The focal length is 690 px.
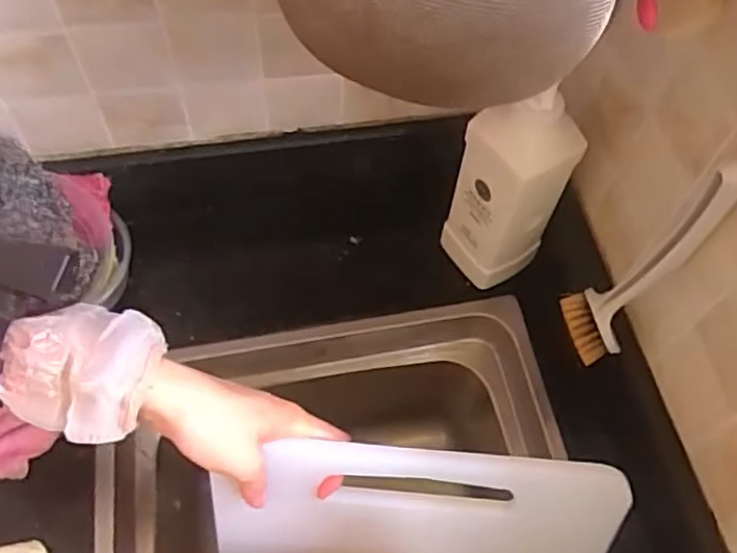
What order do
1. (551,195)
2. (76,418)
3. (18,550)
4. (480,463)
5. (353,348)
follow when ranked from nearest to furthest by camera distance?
(76,418), (480,463), (18,550), (551,195), (353,348)

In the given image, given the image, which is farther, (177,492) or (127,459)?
(177,492)

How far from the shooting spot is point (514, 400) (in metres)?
0.742

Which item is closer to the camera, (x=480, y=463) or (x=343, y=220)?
(x=480, y=463)

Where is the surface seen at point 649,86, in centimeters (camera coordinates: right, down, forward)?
(22.4, -15.1, 53.2)

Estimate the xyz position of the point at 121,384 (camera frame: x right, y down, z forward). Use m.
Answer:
(-0.148, 0.064, 0.420)

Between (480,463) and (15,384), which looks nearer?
(15,384)

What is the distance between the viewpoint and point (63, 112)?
61.6cm

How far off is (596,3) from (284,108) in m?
0.399

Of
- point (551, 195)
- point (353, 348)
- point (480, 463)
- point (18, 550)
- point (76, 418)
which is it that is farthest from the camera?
point (353, 348)

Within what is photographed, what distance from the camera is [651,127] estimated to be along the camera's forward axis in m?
0.517

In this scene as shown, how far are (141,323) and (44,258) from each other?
0.071 metres

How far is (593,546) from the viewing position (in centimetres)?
51.8

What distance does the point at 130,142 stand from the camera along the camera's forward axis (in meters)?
0.657

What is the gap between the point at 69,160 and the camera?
2.172 ft

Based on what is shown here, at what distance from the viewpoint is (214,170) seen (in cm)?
68.9

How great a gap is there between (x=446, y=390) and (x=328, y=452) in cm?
28.8

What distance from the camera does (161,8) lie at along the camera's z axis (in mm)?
536

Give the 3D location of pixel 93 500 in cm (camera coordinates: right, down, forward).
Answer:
(-24.1, 19.5, 62.2)

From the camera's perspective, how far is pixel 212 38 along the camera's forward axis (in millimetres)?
560

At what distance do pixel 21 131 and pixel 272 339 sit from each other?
0.987ft

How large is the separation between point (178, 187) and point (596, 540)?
0.496m

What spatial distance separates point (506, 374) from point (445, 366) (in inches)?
2.63
